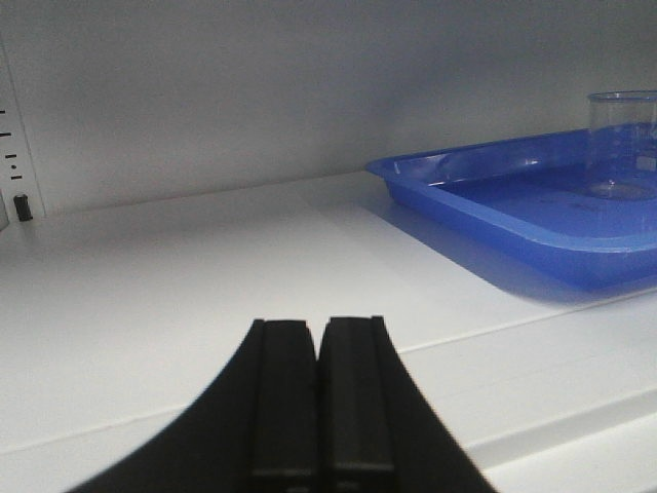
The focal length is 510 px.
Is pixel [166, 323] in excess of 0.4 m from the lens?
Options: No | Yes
No
